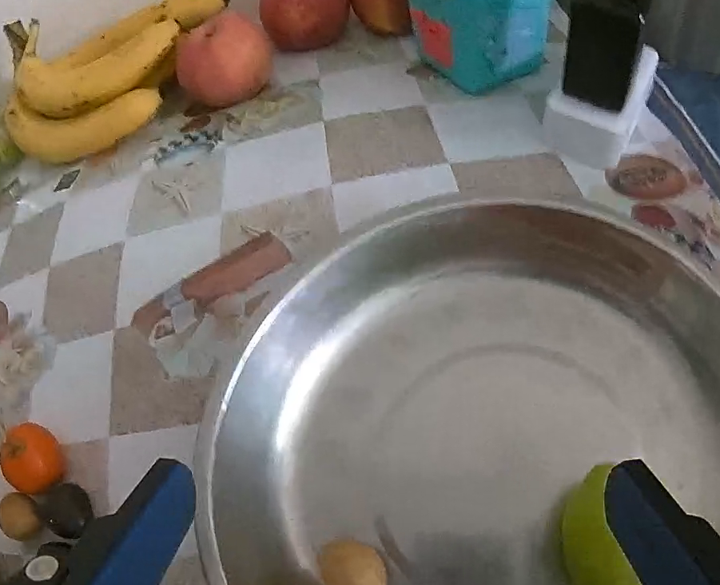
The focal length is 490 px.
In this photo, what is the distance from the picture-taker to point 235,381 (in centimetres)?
18.4

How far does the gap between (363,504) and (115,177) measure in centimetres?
27.8

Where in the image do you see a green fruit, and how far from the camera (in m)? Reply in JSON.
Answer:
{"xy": [590, 550], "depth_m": 0.129}

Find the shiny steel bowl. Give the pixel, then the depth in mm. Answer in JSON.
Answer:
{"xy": [559, 255], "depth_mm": 207}

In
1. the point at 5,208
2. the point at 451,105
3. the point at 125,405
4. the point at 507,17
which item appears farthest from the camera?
the point at 5,208

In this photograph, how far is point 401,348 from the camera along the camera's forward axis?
0.690 feet

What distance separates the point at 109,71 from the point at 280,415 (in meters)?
0.289

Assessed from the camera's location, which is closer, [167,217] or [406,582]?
[406,582]

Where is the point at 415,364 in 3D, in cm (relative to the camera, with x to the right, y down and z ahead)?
(2.4, 3.0, 20.6)

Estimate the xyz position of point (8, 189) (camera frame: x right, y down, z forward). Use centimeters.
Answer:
(-32.6, -10.0, 36.2)

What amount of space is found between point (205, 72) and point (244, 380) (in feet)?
0.750

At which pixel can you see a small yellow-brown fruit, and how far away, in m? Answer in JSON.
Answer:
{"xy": [352, 575], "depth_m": 0.149}

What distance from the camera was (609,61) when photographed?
8.09 inches

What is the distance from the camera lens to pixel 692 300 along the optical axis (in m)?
0.173

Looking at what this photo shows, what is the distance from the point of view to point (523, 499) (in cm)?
16.9

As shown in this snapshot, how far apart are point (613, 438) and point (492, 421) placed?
52 mm

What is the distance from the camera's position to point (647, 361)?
185 mm

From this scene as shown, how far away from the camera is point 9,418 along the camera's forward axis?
23.3 cm

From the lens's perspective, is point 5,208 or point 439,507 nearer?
point 439,507

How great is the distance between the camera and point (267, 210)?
0.268 meters
